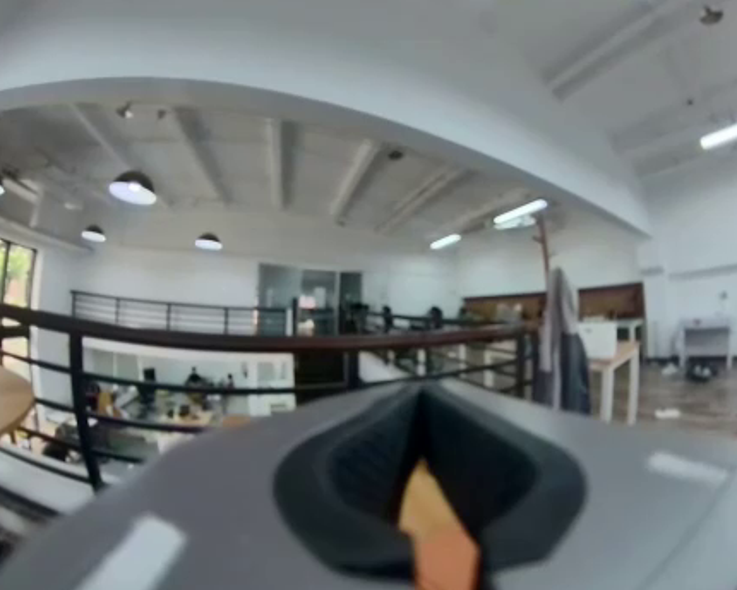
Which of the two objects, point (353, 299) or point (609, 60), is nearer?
point (609, 60)

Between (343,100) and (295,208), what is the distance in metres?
5.464

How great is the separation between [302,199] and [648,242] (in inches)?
270.73

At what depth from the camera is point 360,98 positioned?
1.132 metres

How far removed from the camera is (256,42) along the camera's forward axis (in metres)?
0.957

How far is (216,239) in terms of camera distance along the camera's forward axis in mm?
4691

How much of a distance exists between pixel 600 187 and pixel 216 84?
11.062ft

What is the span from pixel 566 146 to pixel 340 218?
16.601ft

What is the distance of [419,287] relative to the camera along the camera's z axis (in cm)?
667.8

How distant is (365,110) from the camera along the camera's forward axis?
1.140m

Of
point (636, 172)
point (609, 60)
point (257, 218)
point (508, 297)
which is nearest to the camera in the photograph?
point (609, 60)

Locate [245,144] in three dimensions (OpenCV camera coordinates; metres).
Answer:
(-2.081, -2.340, 3.667)

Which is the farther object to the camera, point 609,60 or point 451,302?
point 451,302

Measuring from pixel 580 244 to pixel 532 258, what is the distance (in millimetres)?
1107

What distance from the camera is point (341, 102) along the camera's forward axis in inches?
43.34

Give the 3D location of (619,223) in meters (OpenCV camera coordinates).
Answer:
(3.079, -0.790, 2.192)

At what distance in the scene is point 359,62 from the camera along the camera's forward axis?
1128 millimetres

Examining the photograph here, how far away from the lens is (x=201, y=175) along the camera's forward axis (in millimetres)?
4082

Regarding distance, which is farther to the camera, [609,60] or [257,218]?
[257,218]

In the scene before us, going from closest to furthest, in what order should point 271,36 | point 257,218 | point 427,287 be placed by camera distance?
1. point 271,36
2. point 257,218
3. point 427,287

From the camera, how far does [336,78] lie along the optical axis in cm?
109.2

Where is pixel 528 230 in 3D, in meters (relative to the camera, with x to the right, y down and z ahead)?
(3.669, -1.420, 5.069)

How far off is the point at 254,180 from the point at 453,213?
14.357 feet
